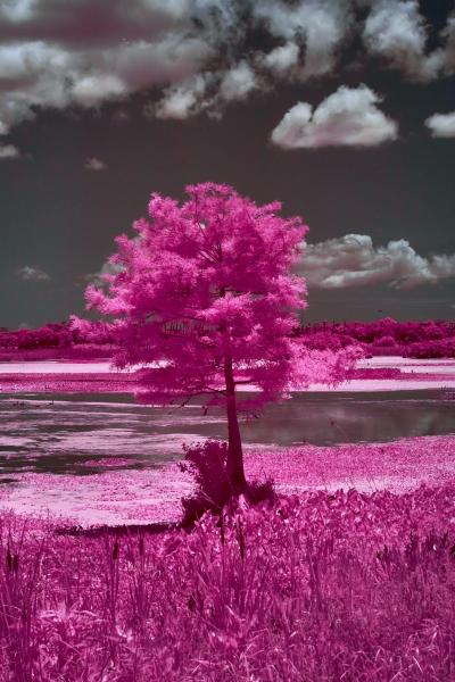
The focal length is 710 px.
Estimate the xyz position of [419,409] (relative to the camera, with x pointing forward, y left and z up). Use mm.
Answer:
(50438, -13605, -4885)

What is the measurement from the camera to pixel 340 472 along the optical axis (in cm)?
2519

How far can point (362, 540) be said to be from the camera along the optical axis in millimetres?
7750

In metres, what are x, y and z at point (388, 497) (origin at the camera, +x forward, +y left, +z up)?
(12.05, -2.73, -2.65)

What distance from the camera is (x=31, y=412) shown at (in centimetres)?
4894

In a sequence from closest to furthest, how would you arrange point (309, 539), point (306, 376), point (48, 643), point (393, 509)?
1. point (48, 643)
2. point (309, 539)
3. point (393, 509)
4. point (306, 376)

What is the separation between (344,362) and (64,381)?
6209 cm

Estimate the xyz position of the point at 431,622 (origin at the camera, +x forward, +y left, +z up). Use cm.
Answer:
(478, -137, -189)

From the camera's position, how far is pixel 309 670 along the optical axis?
3.97 m

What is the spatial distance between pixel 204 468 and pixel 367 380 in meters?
63.2

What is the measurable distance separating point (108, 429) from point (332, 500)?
28154 millimetres

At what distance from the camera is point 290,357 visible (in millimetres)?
20203

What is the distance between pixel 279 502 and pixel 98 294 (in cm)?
933

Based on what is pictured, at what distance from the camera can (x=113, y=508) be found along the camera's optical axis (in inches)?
782

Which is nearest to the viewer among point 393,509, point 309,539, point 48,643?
point 48,643

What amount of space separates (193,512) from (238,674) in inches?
502

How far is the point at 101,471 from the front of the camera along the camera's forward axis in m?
26.1

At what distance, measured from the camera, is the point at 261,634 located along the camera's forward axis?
467 cm

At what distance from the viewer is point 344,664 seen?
4094mm

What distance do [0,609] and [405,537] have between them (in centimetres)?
501

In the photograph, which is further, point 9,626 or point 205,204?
point 205,204

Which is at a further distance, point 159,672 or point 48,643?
point 48,643

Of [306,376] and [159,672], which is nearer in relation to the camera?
[159,672]
